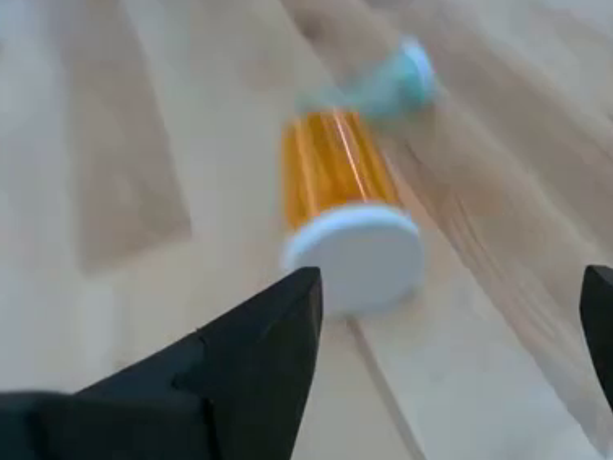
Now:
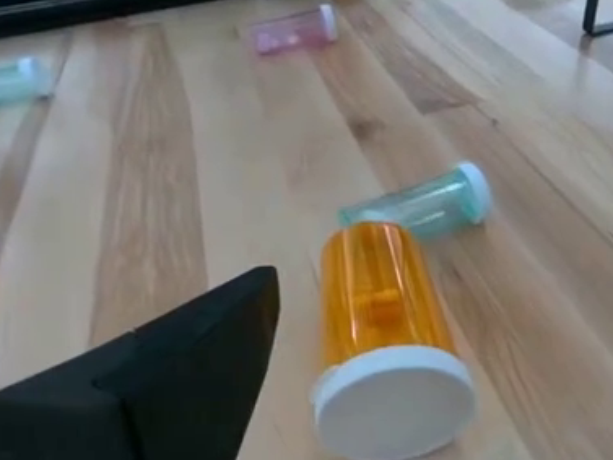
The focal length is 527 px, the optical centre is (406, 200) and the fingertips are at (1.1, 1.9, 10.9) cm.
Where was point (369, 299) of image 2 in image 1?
[324, 173]
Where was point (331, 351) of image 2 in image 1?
[293, 216]
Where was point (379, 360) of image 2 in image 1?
[334, 220]
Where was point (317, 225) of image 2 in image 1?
[275, 118]
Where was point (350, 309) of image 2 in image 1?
[307, 183]
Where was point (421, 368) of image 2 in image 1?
[373, 224]
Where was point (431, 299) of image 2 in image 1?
[380, 168]
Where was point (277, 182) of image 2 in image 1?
[232, 87]
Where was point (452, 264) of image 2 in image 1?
[405, 142]
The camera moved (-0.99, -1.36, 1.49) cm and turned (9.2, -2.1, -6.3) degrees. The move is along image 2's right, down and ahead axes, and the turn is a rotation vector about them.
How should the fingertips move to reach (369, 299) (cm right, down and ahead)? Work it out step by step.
In image 1: (324, 173)
Lens distortion: small
Corrected for the turn = (324, 173) rotated by (-9.2, 2.1, 6.3) degrees = (342, 250)
Shift in y = 250 − 299 = -49 px
Pixels from centre = 250 − 200 = 50 px
Depth = (focal length × move down − pixels from centre × move ahead) / shift = (527 × (-1.36) − 50 × 1.49) / (-49) = (-716.72 − 74.5) / (-49) = -791.22 / (-49) = 16.1 cm
Right of the camera = (x − centre x) × depth / focal length = (369 − 406) × 16.1 / 527 = -1.1 cm
Down from the camera = (y − centre y) × depth / focal length = (299 − 200) × 16.1 / 527 = 3.0 cm
Offset = (right, down, depth) − fingertips = (-1.1, 3.0, 16.1) − (1.1, 1.9, 10.9) = (-2.2, 1.1, 5.2) cm
Between the fingers? no
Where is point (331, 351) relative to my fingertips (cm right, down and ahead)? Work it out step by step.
In image 1: (293, 216)
Lens distortion: small
Corrected for the turn = (293, 216) rotated by (-9.2, 2.1, 6.3) degrees = (306, 290)
Shift in y = 290 − 351 = -61 px
Pixels from centre = 290 − 200 = 90 px
Depth = (focal length × move down − pixels from centre × move ahead) / shift = (527 × (-1.36) − 90 × 1.49) / (-61) = (-716.72 − 134.1) / (-61) = -850.82 / (-61) = 13.9 cm
Right of the camera = (x − centre x) × depth / focal length = (331 − 406) × 13.9 / 527 = -2.0 cm
Down from the camera = (y − centre y) × depth / focal length = (351 − 200) × 13.9 / 527 = 4.0 cm
Offset = (right, down, depth) − fingertips = (-2.0, 4.0, 13.9) − (1.1, 1.9, 10.9) = (-3.1, 2.1, 3.0) cm
Between the fingers? no
